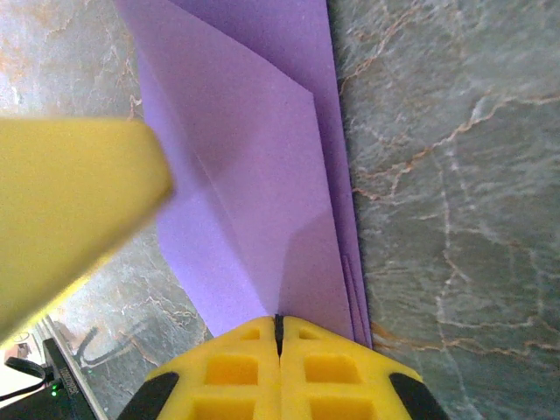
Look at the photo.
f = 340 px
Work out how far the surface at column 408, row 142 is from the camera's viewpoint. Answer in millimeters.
Roughly 63 mm.
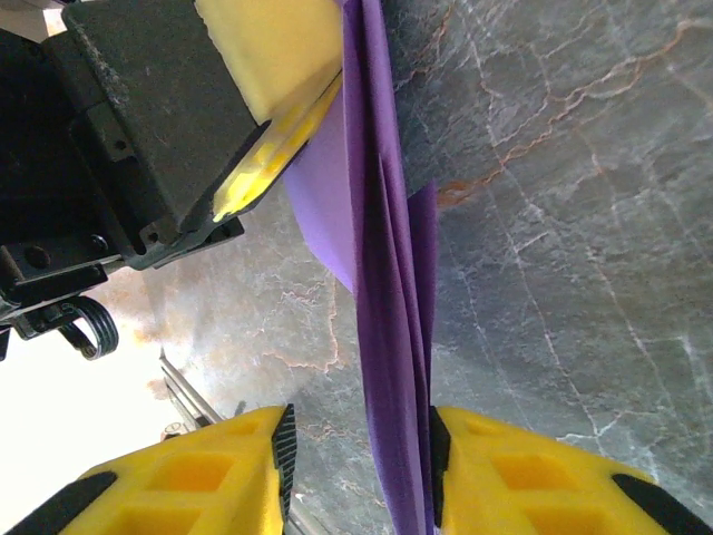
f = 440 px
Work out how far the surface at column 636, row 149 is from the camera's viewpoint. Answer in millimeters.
Roughly 74 mm.
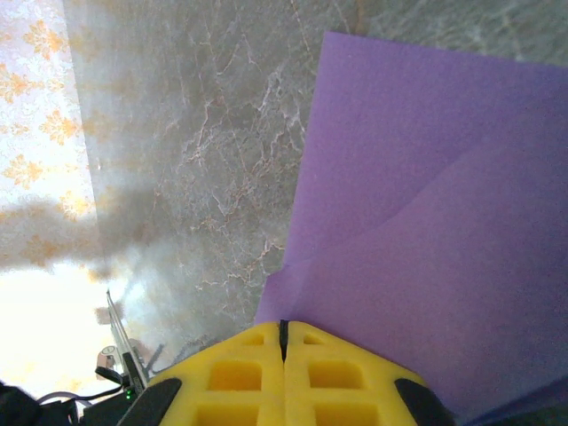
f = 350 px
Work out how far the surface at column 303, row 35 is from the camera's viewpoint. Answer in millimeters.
Roughly 79 mm.
